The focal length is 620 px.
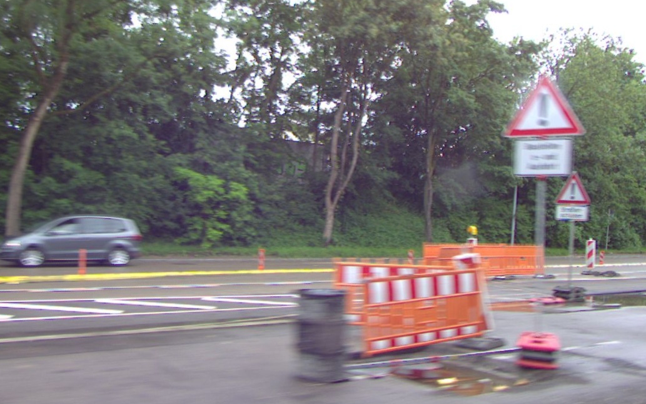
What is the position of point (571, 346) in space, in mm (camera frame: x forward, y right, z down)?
(8805, 3252, 1860)

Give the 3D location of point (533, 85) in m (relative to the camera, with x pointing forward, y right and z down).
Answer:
(8.15, 2.51, -1.36)

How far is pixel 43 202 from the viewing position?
76.0 feet

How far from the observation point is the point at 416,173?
135ft

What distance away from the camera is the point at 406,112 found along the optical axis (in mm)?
41716

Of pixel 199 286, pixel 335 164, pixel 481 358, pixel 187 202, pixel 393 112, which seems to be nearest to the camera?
pixel 481 358

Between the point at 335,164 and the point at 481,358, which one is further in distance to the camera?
the point at 335,164

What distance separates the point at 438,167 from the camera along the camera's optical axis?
43.2 metres

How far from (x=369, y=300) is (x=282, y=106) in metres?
32.6

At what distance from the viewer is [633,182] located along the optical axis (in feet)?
180

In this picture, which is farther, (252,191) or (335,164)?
(335,164)

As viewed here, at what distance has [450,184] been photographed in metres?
40.1

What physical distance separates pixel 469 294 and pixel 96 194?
1983 cm

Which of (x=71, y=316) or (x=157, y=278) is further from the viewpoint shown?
(x=157, y=278)

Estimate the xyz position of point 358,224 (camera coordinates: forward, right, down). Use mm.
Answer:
(34846, 1815, 1239)

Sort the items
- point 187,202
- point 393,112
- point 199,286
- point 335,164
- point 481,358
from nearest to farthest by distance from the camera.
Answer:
1. point 481,358
2. point 199,286
3. point 187,202
4. point 335,164
5. point 393,112

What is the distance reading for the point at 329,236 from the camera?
33.2m

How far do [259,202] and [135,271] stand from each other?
43.6 feet

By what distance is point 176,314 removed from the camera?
9.80m

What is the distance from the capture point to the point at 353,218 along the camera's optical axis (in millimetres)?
34950

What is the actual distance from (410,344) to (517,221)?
36.5 metres

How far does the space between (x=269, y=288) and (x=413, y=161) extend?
90.7ft

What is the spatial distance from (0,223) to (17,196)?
4.49 ft
